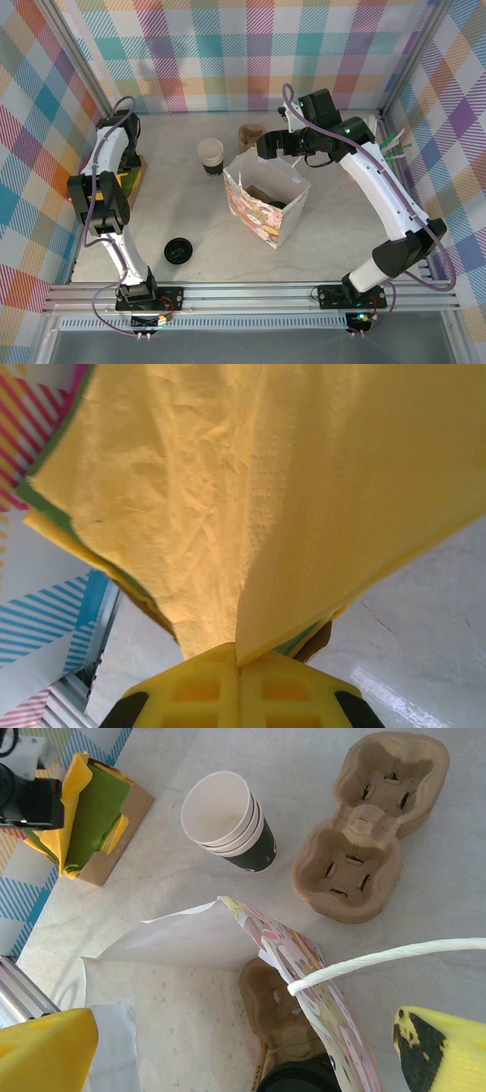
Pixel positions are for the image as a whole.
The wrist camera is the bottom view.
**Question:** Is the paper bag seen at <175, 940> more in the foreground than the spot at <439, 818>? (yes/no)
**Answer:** Yes

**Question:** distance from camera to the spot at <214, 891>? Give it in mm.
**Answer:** Looks like 479 millimeters.

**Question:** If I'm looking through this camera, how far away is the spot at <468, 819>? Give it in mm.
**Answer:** About 354 millimeters from the camera.

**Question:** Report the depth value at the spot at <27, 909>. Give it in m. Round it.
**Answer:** Roughly 0.68 meters from the viewpoint.

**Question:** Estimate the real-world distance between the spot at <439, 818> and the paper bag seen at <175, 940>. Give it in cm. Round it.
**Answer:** roughly 36 centimeters

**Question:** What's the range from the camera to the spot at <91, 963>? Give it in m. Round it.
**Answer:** About 0.20 meters.

